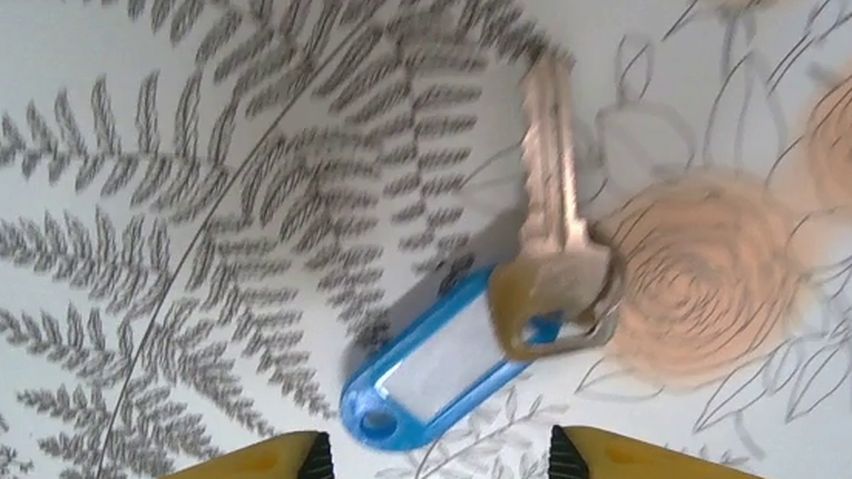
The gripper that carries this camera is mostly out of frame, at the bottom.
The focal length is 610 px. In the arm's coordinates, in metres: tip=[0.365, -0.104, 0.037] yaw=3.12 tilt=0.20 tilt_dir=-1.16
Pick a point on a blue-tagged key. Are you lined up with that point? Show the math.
Blue-tagged key: pixel (553, 277)
Where the gripper would land: (449, 379)
Error right in the picture ≈ 0.019 m
Error up in the picture ≈ 0.022 m
Picture right, in the arm's axes = (cos(yaw), sin(yaw)) = (cos(3.12), sin(3.12)) = (-1.000, 0.022)
Picture up, in the arm's axes = (-sin(yaw), cos(yaw)) = (-0.022, -1.000)
Move = error right × picture right + error up × picture up = 0.019 × (-1.000, 0.022) + 0.022 × (-0.022, -1.000) = (-0.019, -0.022) m
Goal = tip + move = (0.365, -0.104) + (-0.019, -0.022) = (0.346, -0.126) m
Distance to move = √((-0.019)² + (-0.022)²) = 0.029 m
Lined up (within 0.02 m)? 0.029 ≥ 0.02, so no
